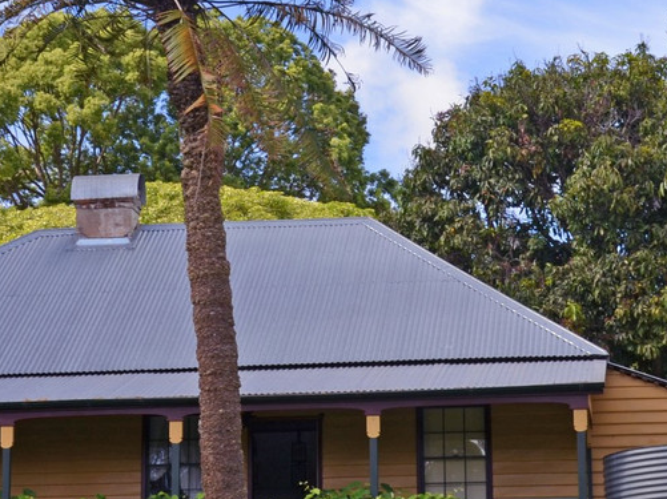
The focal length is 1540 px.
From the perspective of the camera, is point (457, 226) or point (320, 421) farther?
point (457, 226)

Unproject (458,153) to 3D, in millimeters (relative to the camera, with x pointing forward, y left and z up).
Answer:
(33859, -2752, 2108)

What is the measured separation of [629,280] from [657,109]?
4.29 metres

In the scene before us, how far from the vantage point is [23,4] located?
14722 millimetres

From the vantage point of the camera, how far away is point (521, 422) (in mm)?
21463

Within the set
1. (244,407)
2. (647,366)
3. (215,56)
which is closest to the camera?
(215,56)

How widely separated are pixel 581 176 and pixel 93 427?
1334 cm

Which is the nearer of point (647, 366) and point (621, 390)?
point (621, 390)

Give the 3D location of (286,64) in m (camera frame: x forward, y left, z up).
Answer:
(43.77, 1.31, 5.24)

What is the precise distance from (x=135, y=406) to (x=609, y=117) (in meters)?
16.5

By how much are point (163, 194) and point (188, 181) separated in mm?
19511

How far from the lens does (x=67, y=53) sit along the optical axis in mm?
38594

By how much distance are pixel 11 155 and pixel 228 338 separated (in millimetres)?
25234

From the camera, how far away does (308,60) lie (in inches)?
1781

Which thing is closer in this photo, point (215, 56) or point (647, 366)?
point (215, 56)

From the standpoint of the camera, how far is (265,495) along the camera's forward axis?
21.8 m

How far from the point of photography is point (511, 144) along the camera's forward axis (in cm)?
3349

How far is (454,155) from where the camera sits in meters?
33.9

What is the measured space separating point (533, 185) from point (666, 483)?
15489 millimetres

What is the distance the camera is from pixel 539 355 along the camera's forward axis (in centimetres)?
2041

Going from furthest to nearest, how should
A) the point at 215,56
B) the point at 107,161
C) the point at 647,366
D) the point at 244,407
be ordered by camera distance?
the point at 107,161, the point at 647,366, the point at 244,407, the point at 215,56

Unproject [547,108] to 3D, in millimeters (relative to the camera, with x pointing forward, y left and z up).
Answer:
(33606, -4690, 3089)

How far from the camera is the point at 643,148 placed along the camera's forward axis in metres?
31.6
